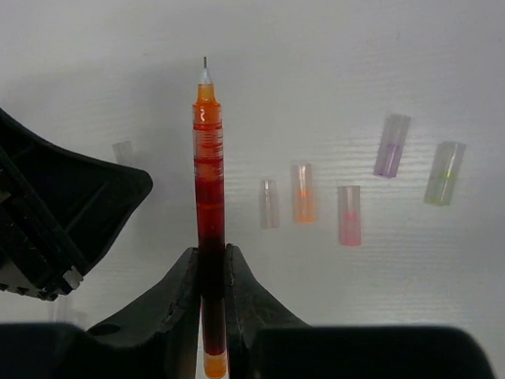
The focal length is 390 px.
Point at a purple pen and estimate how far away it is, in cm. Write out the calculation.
Position in the image: (397, 124)
Edges: (384, 176), (399, 114)
Span in pixels = √((399 − 384)² + (176 − 114)²) = 64 px
True span ≈ 4.1 cm
Depth = focal length × true span / span in pixels = 390 × 4.1 / 64 = 25.0 cm
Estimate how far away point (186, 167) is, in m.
0.276
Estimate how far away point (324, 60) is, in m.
0.255
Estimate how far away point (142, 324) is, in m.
0.078
